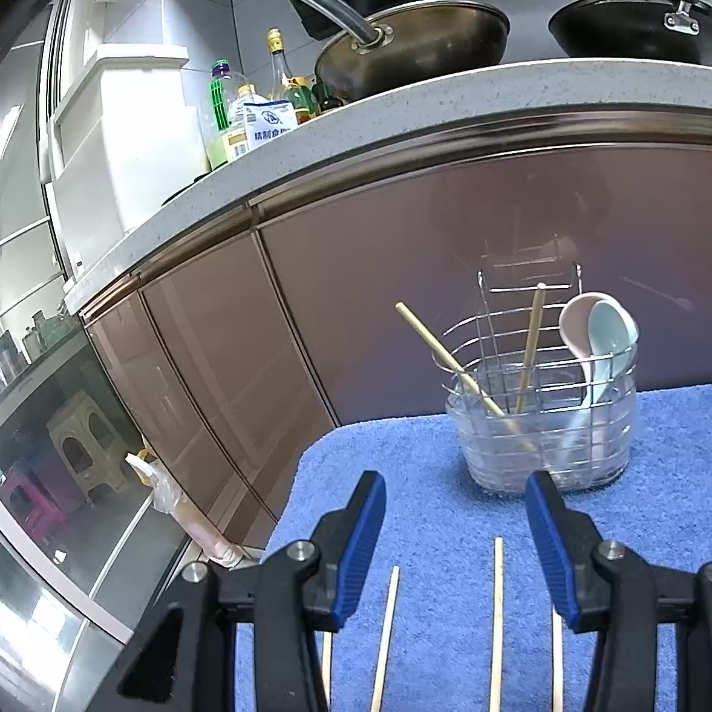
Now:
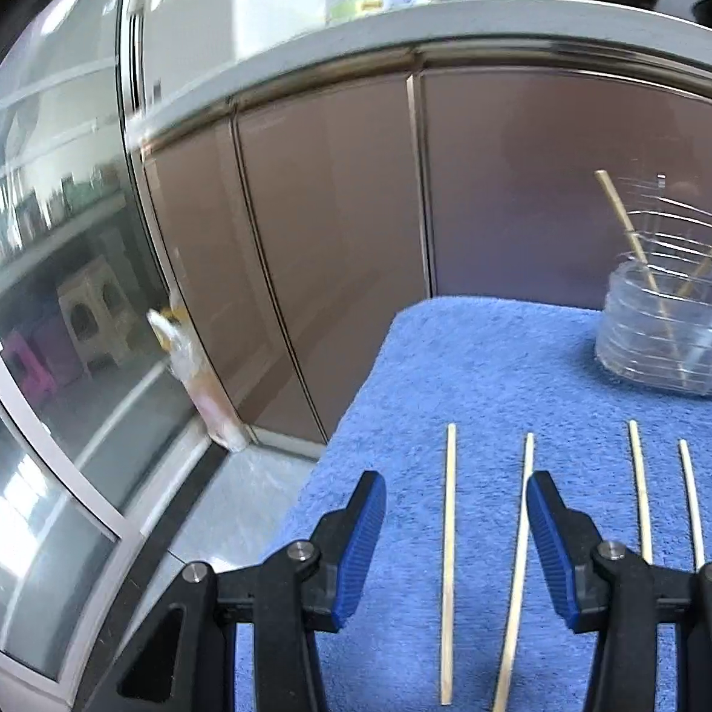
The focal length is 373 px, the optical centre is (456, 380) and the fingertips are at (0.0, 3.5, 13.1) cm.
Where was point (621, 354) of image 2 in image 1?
[484, 473]
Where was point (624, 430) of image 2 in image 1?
[491, 548]
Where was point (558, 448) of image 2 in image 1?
[422, 577]
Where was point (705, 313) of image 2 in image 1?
[556, 418]
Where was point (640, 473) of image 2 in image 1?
[498, 594]
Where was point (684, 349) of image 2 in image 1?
[548, 455]
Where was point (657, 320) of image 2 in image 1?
[507, 439]
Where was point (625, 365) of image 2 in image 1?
[492, 481]
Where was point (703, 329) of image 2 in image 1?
[561, 434]
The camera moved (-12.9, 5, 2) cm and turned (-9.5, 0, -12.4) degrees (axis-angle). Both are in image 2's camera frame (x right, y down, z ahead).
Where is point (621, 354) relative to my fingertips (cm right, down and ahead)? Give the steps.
Same point in image 1: (484, 473)
Lens distortion: too large to triangulate
Depth ≈ 29.3 cm
Right of the camera ≈ 13.9 cm
Down from the camera ≈ -2.2 cm
From the fingertips = (right, down, depth) − fingertips = (13.9, -2.2, 29.3) − (0.0, 3.5, 13.1) = (13.9, -5.7, 16.2) cm
Between the fingers? no
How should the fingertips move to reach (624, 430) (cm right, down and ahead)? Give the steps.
Same point in image 1: (491, 548)
Lens distortion: too large to triangulate
Depth ≈ 27.1 cm
Right of the camera ≈ 13.2 cm
Down from the camera ≈ 3.9 cm
From the fingertips = (right, down, depth) − fingertips = (13.2, 3.9, 27.1) − (0.0, 3.5, 13.1) = (13.2, 0.4, 14.0) cm
Between the fingers? no
